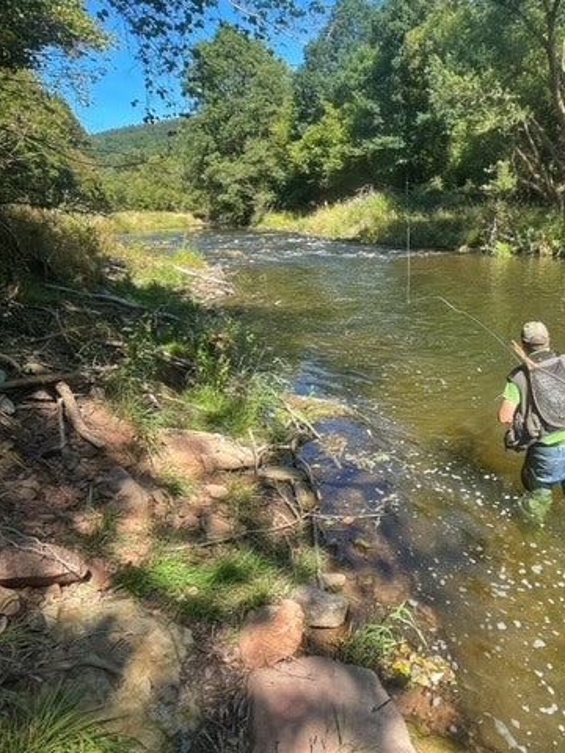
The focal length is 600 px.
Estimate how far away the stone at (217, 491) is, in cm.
441.8
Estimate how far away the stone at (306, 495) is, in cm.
493.9
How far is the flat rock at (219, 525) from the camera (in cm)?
400.6
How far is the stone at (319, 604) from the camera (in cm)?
343.4
